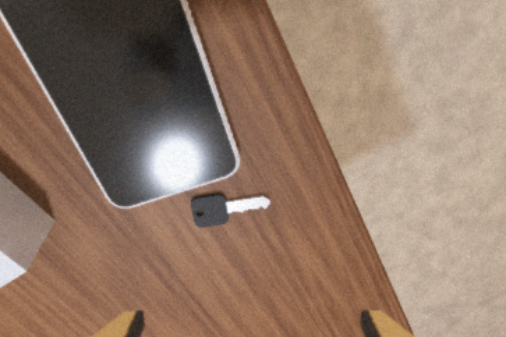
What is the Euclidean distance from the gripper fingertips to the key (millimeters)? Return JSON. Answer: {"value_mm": 103}
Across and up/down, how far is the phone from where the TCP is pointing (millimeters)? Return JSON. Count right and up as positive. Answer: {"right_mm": -59, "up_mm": 70}
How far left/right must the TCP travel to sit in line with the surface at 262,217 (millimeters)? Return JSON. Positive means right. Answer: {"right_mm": 7}
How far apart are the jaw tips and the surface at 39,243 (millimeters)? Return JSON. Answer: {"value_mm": 129}
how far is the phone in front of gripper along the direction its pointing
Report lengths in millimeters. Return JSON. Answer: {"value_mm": 78}
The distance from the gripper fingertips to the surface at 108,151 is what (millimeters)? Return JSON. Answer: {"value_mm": 111}
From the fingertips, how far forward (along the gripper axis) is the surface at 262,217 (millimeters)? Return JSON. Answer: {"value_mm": 109}
